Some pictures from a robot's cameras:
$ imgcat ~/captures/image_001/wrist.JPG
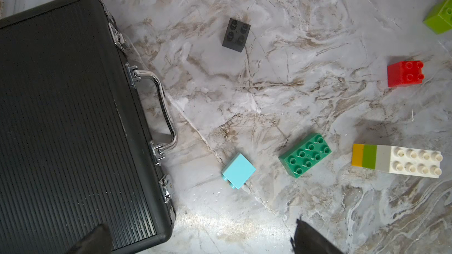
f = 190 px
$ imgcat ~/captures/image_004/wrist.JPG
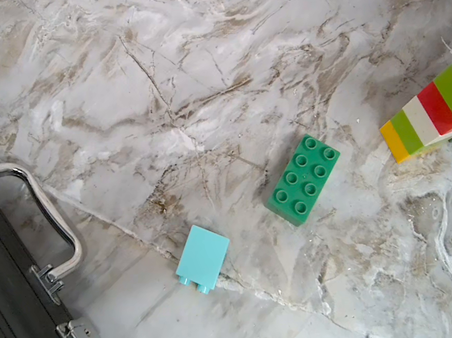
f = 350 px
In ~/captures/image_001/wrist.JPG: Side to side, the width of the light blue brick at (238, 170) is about 39 mm.
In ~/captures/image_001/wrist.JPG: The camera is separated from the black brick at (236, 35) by 268 mm.
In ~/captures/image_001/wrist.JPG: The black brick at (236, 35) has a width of 32 mm.
